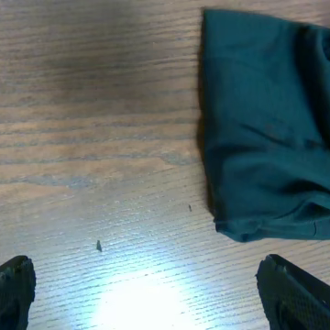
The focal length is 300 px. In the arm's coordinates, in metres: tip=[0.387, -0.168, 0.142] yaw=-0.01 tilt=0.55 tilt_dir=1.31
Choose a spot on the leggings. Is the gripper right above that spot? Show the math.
Leggings: at (274, 137)
Going straight down, the gripper lands at: (119, 220)
Offset right in the image ≈ 0.130 m
Offset up in the image ≈ 0.070 m
Image right, in the arm's axes = (cos(yaw), sin(yaw)) = (cos(-0.01), sin(-0.01)) = (1.000, -0.010)
Image up, in the arm's axes = (-sin(yaw), cos(yaw)) = (0.010, 1.000)
Move = offset right × image right + offset up × image up = 0.130 × (1.000, -0.010) + 0.070 × (0.010, 1.000) = (0.131, 0.069) m
New position = tip + move = (0.387, -0.168) + (0.131, 0.069) = (0.518, -0.099) m
Distance to move = √(0.131² + 0.069²) = 0.148 m
Lined up (within 0.02 m)? 0.148 ≥ 0.02, so no
